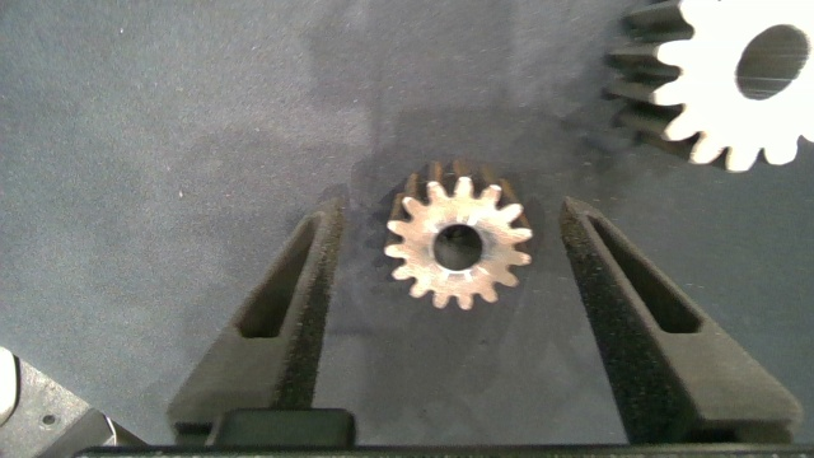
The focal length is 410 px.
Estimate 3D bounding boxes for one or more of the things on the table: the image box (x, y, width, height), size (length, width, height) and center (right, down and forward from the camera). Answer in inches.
metal gear: [384, 162, 148, 148], [1.5, 1.5, 1.2], [0.6, 0.0, 4.9] in

